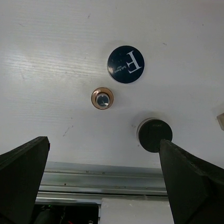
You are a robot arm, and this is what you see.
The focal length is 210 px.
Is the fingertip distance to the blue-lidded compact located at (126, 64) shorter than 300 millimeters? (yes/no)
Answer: Yes
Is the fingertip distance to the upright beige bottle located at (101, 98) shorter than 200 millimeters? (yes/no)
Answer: Yes
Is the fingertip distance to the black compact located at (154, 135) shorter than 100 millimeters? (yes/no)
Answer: No
